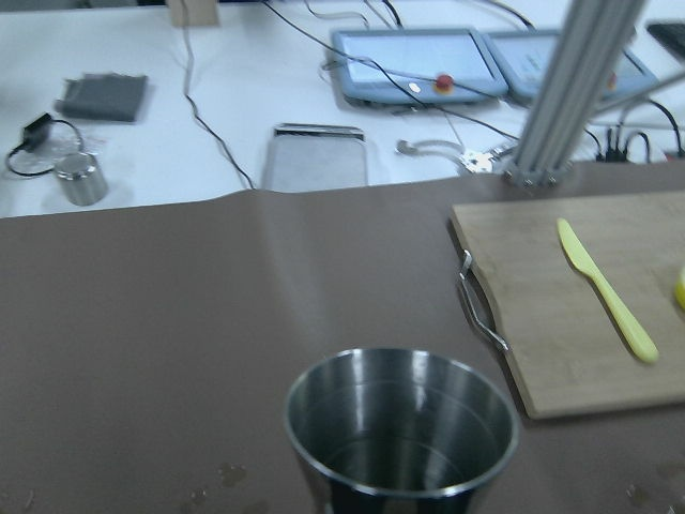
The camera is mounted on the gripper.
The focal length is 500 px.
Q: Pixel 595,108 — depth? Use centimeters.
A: ~52.5 cm
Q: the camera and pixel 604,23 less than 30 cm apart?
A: no
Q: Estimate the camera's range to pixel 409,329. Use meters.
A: ~0.465 m
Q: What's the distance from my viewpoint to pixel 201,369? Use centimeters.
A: ~43.1 cm
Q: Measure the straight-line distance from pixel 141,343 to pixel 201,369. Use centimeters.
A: ~6.2 cm
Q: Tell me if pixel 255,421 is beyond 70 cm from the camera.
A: no
